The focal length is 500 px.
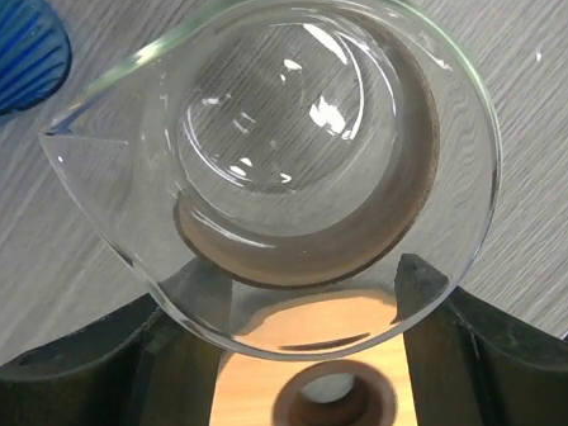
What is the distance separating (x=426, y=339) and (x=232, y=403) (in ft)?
0.483

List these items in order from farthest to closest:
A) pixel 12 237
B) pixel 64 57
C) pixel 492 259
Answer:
pixel 492 259 > pixel 12 237 > pixel 64 57

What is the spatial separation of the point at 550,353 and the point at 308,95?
159 millimetres

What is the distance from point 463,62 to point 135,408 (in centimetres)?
19.5

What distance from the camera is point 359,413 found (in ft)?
0.835

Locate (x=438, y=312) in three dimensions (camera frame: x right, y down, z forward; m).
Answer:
(0.032, 0.021, 0.102)

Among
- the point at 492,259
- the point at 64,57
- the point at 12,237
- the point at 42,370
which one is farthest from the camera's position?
the point at 492,259

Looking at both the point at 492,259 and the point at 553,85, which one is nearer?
the point at 553,85

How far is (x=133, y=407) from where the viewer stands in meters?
0.077

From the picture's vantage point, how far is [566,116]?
224mm

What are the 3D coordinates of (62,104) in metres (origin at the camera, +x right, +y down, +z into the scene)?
(-0.090, -0.044, 0.209)

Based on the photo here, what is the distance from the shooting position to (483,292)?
0.830ft

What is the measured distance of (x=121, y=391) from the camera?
0.235ft

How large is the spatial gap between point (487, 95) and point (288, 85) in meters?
0.091

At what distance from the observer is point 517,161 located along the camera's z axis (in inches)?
9.07

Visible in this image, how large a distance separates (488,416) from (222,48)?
171 millimetres

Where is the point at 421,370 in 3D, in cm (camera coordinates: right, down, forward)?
(3.3, 3.7, 11.6)

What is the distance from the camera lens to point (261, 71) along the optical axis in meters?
0.206

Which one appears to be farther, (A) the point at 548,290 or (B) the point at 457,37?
(A) the point at 548,290

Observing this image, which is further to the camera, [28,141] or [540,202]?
[540,202]

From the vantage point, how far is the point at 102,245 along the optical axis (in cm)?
23.1

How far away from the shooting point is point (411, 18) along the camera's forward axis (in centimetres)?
20.5

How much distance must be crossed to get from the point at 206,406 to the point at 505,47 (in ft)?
0.624
